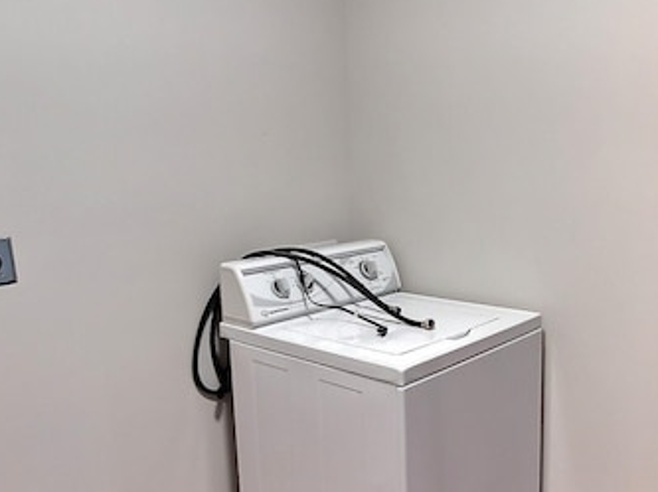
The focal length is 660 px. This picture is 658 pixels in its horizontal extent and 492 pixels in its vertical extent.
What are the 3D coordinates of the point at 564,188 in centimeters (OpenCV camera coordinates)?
(65, -16, 176)

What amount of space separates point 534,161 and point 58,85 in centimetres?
124

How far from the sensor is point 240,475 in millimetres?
1935

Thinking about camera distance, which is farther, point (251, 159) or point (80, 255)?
point (251, 159)

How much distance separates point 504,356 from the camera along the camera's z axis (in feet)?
5.57

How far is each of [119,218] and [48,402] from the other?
48 cm

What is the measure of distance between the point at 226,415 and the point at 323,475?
472 millimetres

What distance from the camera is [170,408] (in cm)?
188

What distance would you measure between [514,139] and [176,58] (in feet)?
3.16

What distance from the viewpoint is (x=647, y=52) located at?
1.57 meters

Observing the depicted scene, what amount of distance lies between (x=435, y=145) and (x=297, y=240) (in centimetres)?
54

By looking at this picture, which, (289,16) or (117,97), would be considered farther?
(289,16)

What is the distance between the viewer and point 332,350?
5.11 ft

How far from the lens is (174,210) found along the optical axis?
186 centimetres

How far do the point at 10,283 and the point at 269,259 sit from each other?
651 millimetres

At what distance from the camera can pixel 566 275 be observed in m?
1.79

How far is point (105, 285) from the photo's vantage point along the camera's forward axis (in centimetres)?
174

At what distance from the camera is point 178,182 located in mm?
1867

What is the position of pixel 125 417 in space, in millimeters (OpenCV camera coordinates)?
(-535, 459, 1784)

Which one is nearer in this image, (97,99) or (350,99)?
(97,99)

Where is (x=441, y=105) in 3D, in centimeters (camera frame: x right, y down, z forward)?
(35, -43, 203)
